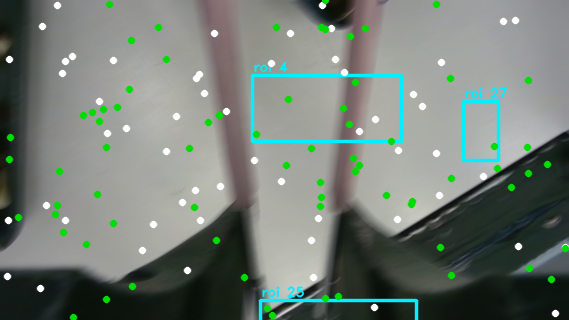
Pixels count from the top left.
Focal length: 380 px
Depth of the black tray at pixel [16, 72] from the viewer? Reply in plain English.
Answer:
209 mm, roughly.
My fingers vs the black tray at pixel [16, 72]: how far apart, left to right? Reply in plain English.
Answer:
Probably 155 mm to the left.
